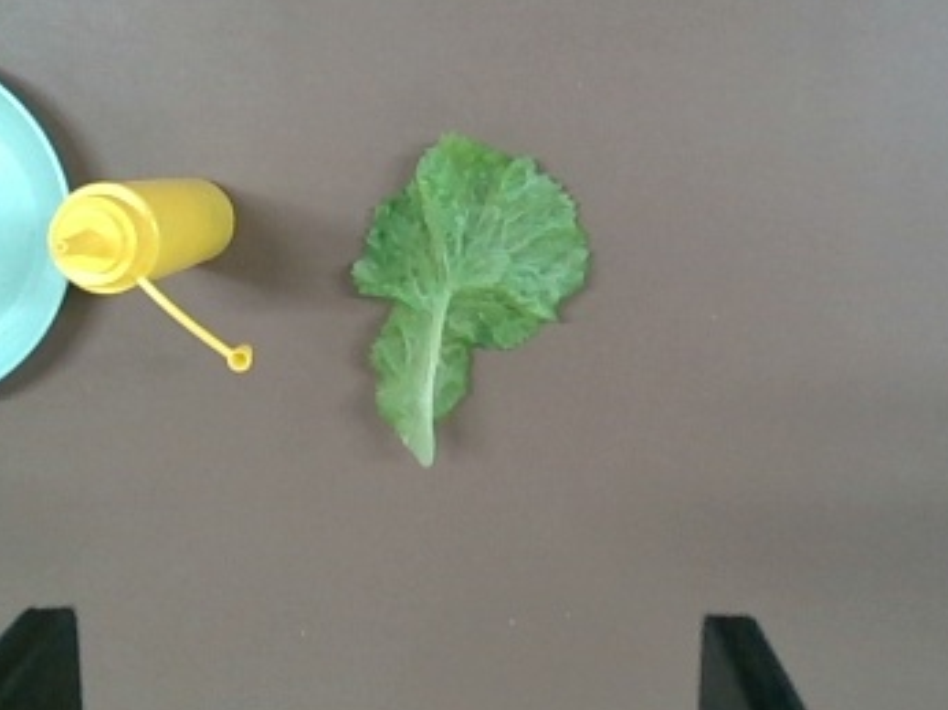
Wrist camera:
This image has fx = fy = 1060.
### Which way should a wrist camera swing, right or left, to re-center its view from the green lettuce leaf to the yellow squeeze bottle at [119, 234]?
left

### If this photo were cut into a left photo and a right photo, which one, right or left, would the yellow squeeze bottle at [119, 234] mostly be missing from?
right

